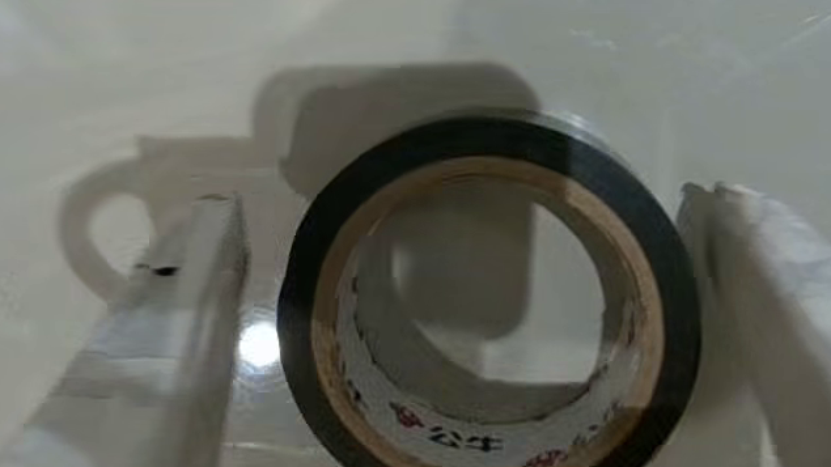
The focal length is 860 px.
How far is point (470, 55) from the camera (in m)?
0.156
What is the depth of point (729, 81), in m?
0.152
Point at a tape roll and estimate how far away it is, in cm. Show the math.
Position in the image: (473, 466)
Edges: (278, 319), (699, 319)
Size in pixels = 699 − 278 = 421 px
Real size ≈ 7.1 cm
Distance = focal length × real size ÷ size in pixels = 860 × 7.1 ÷ 421 = 14.5 cm
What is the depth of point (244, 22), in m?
0.160
